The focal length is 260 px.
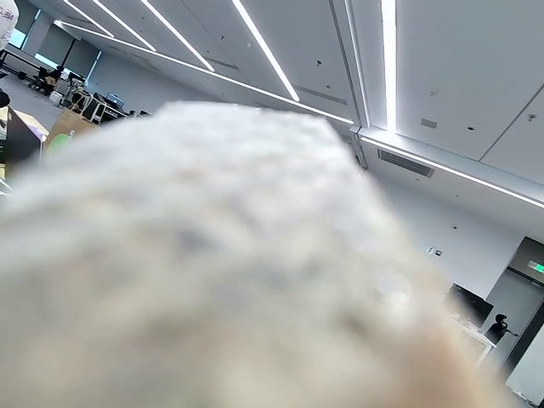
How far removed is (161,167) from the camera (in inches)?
2.74

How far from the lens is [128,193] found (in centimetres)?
6.1

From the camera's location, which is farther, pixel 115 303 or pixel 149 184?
pixel 149 184

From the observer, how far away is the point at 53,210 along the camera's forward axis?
0.054 m

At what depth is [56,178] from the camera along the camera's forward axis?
6.1 cm

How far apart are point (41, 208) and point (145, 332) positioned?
36 mm

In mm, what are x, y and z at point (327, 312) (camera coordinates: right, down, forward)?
(12, 21, 54)

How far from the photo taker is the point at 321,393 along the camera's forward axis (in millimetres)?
47

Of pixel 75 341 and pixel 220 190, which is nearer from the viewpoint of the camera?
pixel 75 341

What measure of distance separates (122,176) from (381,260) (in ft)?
0.248

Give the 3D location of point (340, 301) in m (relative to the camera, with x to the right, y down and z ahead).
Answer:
(0.016, 0.020, 0.058)

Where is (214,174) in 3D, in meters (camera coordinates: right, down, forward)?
(-0.015, -0.010, 0.069)

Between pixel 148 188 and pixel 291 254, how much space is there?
3.8cm

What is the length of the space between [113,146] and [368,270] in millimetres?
82

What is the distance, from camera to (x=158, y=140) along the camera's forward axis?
7.9 centimetres

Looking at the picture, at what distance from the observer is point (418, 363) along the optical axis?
60mm

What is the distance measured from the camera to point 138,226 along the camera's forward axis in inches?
2.12

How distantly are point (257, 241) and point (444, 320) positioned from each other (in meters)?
0.050

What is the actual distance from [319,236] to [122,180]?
0.170ft

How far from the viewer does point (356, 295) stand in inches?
2.64

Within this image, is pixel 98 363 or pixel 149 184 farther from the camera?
pixel 149 184
